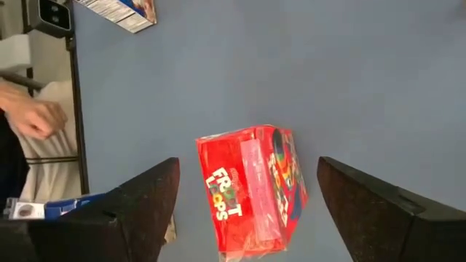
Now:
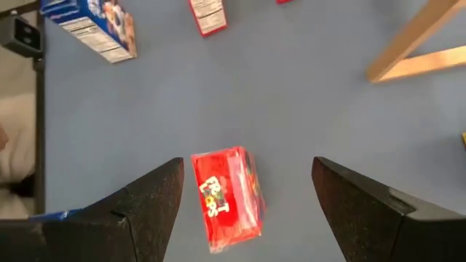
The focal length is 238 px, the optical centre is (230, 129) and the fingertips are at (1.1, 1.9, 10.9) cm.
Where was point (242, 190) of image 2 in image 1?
[259, 186]
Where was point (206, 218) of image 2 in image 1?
[214, 221]
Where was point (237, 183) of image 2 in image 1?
[252, 177]
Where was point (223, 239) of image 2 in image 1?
[236, 250]
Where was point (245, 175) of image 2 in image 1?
[266, 164]
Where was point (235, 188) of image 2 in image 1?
[250, 183]
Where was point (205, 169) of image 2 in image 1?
[212, 158]
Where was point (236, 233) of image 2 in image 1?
[252, 245]
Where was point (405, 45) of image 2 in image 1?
out of view
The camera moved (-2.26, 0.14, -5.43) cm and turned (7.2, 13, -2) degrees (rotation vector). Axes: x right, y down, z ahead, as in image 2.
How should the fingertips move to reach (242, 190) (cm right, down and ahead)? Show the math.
In image 1: (259, 186)
Lens distortion: small
Corrected for the turn = (259, 186) rotated by (-7.2, -13, 2) degrees = (202, 219)
Shift in x = 202 - 242 = -40 px
Pixels from centre = 202 - 230 = -28 px
Depth = (focal length * move right - pixels from centre * move ahead) / shift = (238 * (-2.26) - (-28) * (-5.43)) / (-40) = (-537.88 - 152.04) / (-40) = -689.92 / (-40) = 17.2 cm
Right of the camera = (x - centre x) * depth / focal length = (242 - 230) * 17.2 / 238 = 0.9 cm
Down from the camera = (y - centre y) * depth / focal length = (190 - 129) * 17.2 / 238 = 4.4 cm
Offset = (right, down, depth) - fingertips = (0.9, 4.4, 17.2) - (1.1, 1.9, 10.9) = (-0.2, 2.5, 6.3) cm
Between the fingers? no
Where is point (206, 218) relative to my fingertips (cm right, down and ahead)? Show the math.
In image 1: (214, 221)
Lens distortion: small
Corrected for the turn = (214, 221) rotated by (-7.2, -13, 2) degrees = (151, 261)
Shift in x = 151 - 206 = -55 px
Pixels from centre = 151 - 230 = -79 px
Depth = (focal length * move right - pixels from centre * move ahead) / shift = (238 * (-2.26) - (-79) * (-5.43)) / (-55) = (-537.88 - 428.97) / (-55) = -966.85 / (-55) = 17.6 cm
Right of the camera = (x - centre x) * depth / focal length = (206 - 230) * 17.6 / 238 = -1.8 cm
Down from the camera = (y - centre y) * depth / focal length = (218 - 129) * 17.6 / 238 = 6.6 cm
Offset = (right, down, depth) - fingertips = (-1.8, 6.6, 17.6) - (1.1, 1.9, 10.9) = (-2.9, 4.7, 6.7) cm
Between the fingers? no
